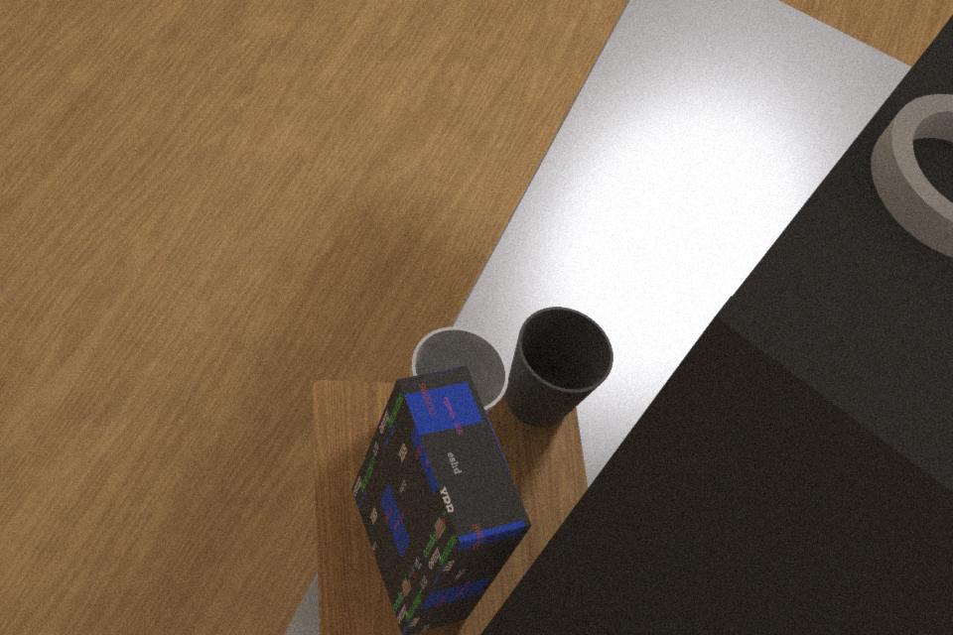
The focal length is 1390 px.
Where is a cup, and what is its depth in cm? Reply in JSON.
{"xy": [559, 361], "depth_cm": 134.6}
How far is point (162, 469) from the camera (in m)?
1.977
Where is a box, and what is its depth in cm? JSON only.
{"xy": [438, 500], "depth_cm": 104.5}
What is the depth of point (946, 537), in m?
0.704
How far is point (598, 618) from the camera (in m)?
0.964
